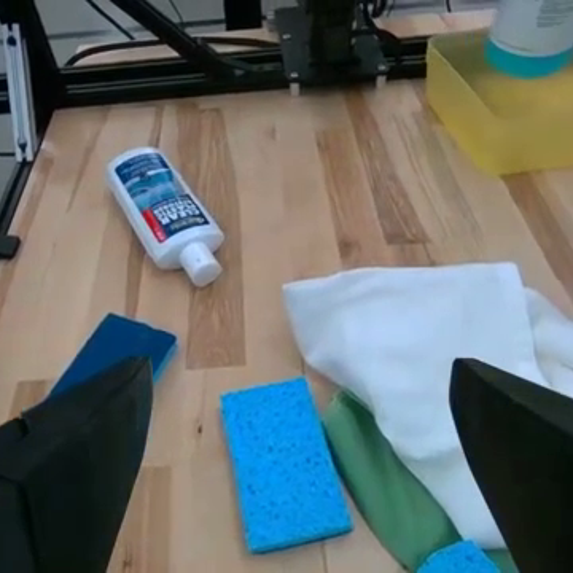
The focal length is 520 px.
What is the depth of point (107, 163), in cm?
58.0
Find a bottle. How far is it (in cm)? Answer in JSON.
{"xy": [175, 228], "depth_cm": 45.2}
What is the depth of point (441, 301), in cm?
35.8
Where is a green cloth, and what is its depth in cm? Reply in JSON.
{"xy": [401, 510], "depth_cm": 31.6}
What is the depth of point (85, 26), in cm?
268.6
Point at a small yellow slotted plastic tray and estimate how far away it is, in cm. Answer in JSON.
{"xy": [526, 126], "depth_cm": 48.2}
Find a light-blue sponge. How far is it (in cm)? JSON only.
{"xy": [295, 514], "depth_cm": 30.7}
